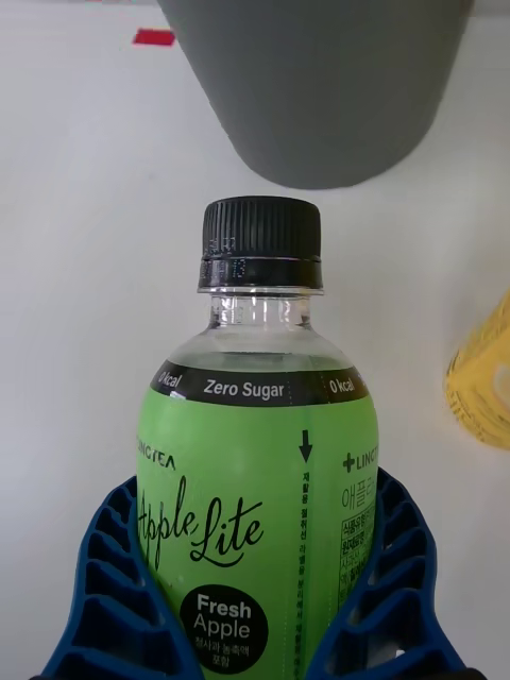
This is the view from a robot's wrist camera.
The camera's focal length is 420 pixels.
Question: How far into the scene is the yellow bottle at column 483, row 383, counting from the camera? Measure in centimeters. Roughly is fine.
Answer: About 16 cm

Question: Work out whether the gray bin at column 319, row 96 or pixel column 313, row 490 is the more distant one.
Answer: The gray bin at column 319, row 96

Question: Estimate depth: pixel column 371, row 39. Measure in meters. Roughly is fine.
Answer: About 0.18 m

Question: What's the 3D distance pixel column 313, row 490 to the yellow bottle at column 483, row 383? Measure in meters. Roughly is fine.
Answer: About 0.10 m

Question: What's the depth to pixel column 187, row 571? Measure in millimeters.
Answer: About 97 mm

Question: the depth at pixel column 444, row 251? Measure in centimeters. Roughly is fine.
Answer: About 25 cm

